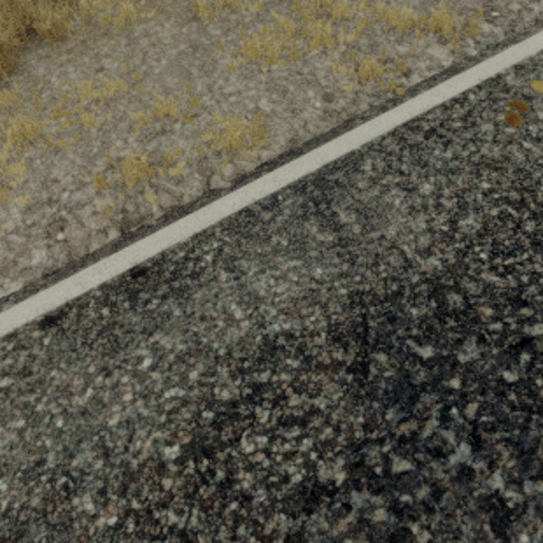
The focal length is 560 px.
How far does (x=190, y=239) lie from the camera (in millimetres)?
3579

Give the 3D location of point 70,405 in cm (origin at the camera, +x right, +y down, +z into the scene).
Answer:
(-108, 69, 309)

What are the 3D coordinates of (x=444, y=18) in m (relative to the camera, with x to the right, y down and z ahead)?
(1.41, -2.09, 4.41)

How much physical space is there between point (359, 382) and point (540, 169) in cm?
186

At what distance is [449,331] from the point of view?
313cm

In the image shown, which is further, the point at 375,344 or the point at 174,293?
the point at 174,293

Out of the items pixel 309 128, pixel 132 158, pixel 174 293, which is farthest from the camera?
pixel 309 128

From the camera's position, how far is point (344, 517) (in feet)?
9.00

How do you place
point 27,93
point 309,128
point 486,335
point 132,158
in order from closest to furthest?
point 486,335 < point 132,158 < point 309,128 < point 27,93

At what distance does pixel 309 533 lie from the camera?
8.93ft

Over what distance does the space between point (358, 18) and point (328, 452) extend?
366 centimetres

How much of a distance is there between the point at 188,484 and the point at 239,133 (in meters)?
2.29

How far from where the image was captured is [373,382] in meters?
3.03

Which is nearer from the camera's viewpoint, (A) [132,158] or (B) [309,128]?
(A) [132,158]

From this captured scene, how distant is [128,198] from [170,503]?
2025 millimetres

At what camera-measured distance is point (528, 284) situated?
324cm

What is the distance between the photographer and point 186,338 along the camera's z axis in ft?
10.6

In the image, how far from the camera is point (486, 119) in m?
3.88

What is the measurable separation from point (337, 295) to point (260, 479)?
3.44 ft

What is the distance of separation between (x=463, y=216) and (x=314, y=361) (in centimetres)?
131

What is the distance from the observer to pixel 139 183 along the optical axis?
13.2 feet

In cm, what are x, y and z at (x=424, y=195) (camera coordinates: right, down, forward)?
(97, -51, 359)

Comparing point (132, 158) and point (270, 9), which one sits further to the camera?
point (270, 9)
